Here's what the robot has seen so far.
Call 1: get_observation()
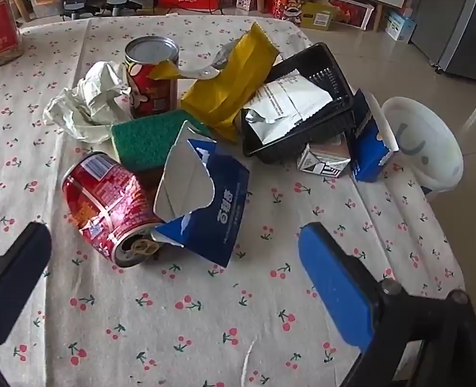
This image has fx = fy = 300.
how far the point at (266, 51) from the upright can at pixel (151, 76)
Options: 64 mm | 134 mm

134 mm

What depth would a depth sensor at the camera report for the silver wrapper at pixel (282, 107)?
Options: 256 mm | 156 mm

256 mm

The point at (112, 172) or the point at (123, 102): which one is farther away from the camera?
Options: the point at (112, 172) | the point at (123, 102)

the point at (123, 102)

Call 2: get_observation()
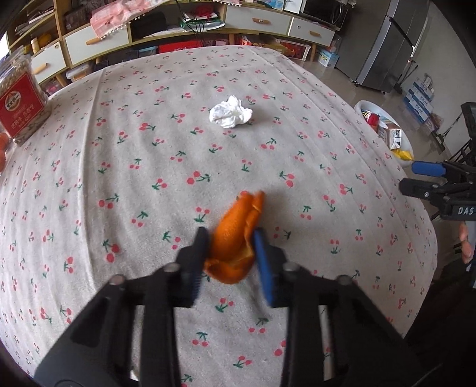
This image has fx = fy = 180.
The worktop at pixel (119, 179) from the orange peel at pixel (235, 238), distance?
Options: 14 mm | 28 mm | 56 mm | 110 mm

110 mm

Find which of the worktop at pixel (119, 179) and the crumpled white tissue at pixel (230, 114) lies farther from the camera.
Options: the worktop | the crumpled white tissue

the crumpled white tissue

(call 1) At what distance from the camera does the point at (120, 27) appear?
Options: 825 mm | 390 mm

390 mm

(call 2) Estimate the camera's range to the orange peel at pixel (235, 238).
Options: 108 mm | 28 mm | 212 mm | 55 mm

108 mm

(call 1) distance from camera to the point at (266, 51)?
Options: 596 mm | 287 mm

287 mm

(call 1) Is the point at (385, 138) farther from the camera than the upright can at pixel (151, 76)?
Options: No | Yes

Yes

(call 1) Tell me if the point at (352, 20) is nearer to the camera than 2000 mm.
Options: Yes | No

Yes

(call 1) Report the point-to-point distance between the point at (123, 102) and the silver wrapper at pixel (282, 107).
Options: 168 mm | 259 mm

168 mm

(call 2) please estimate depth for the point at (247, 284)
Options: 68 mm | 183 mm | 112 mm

112 mm

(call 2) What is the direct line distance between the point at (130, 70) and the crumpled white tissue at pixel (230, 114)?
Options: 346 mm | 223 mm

223 mm

